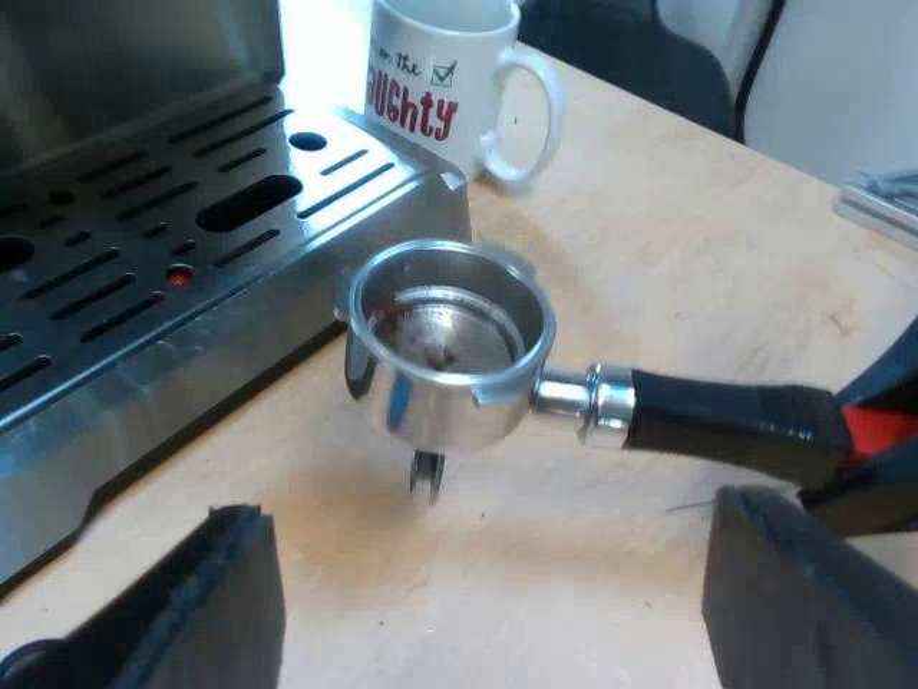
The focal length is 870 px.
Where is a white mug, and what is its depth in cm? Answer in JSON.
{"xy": [445, 56], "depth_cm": 45.8}
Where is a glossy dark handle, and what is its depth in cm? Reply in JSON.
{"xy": [785, 431], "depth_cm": 26.9}
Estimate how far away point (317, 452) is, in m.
0.359
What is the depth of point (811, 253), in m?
0.537
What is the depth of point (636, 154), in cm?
58.9
